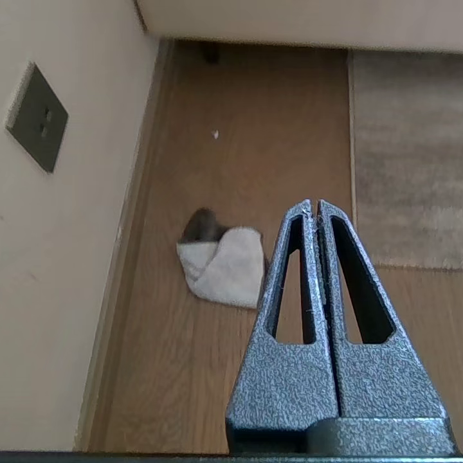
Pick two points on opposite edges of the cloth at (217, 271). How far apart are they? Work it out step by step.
Actual size ≈ 13.9 cm
Opposite edges: (210, 301), (228, 227)
Size in the image = √((228 - 210)² + (301 - 227)²) = 76 px
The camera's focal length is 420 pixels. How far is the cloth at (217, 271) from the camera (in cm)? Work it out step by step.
Distance from the camera = focal length × actual size / size in the image = 420 × 13.9 / 76 = 76.8 cm
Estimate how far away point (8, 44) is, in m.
0.395
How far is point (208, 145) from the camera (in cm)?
87.6
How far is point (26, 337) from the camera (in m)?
0.451
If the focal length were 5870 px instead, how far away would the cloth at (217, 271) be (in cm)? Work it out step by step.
Distance from the camera = focal length × actual size / size in the image = 5870 × 13.9 / 76 = 1073.6 cm
